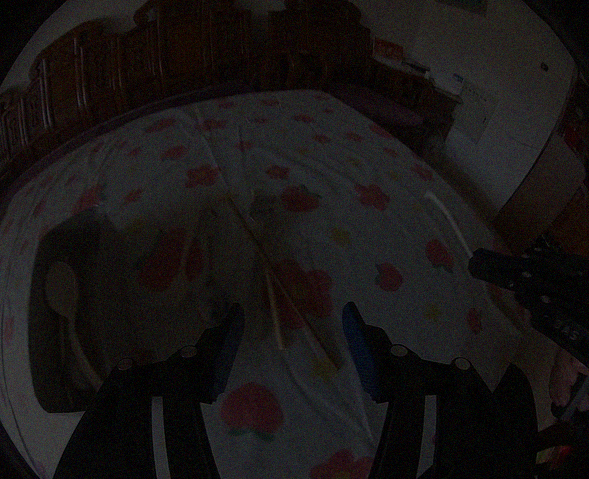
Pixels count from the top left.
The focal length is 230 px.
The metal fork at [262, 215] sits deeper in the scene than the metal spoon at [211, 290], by 1.5 in.
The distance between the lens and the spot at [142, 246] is 8.5 in.
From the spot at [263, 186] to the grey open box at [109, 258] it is 8.1 in.
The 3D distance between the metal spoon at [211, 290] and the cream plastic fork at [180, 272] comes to 1.5 in.
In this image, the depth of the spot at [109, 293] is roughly 5.6 in.
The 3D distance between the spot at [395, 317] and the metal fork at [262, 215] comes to 6.8 in.
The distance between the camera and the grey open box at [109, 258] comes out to 6.4 in.
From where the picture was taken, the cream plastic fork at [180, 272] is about 8.0 in away.
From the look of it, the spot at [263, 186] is 11.3 in from the camera.
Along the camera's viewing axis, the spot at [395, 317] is 8.0 in out.
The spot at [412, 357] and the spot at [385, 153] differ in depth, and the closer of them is the spot at [412, 357].
